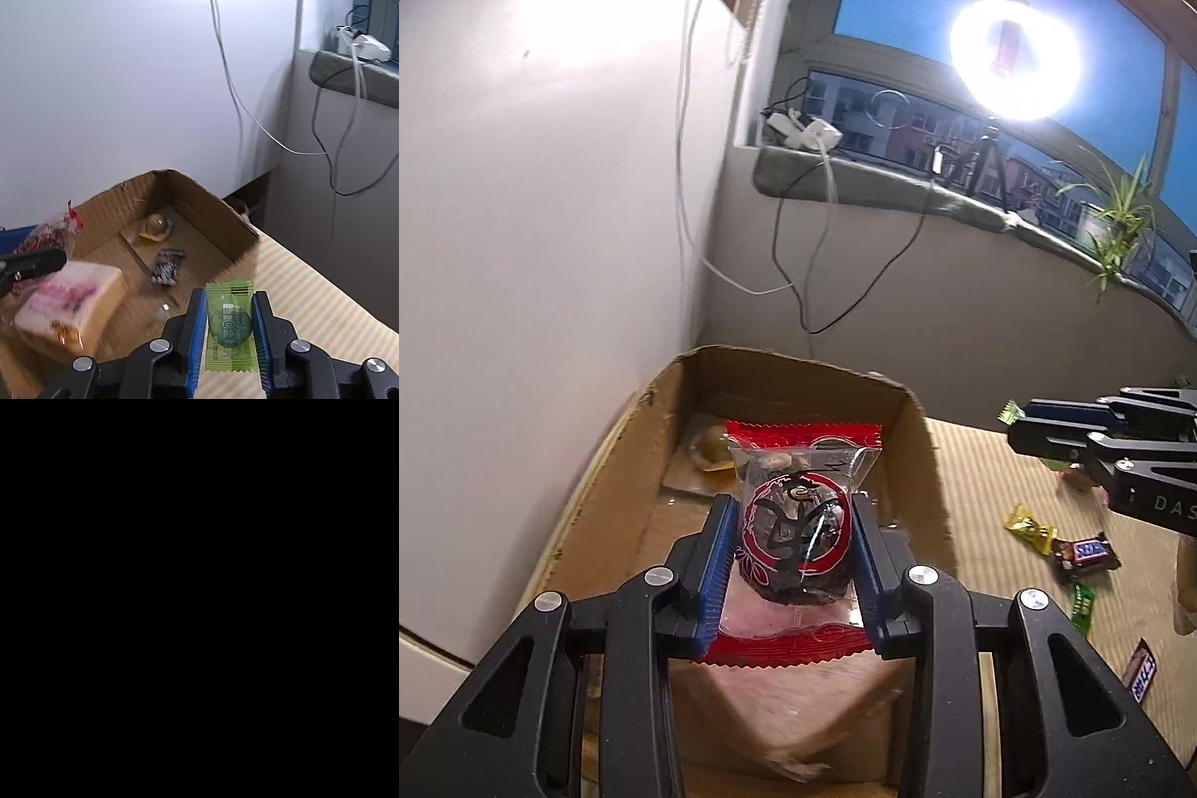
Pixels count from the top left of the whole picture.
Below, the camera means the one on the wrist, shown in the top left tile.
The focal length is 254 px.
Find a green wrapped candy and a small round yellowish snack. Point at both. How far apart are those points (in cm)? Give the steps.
Green wrapped candy: at (229, 328), depth ~ 11.3 cm
Small round yellowish snack: at (155, 226), depth ~ 28.8 cm
Offset across the image ~ 9.9 cm
Depth offset = 28.8 - 11.3 = 17.5 cm
Distance = sqrt(offset across the image**2 + depth offset**2) = sqrt(9.9**2 + 17.5**2) = 20.1 cm
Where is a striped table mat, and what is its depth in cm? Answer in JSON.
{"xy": [306, 324], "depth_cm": 22.6}
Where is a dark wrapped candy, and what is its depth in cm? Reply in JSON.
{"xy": [167, 266], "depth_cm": 25.0}
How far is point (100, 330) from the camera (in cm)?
19.4
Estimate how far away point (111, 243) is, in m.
0.290
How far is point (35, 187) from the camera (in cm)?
25.0
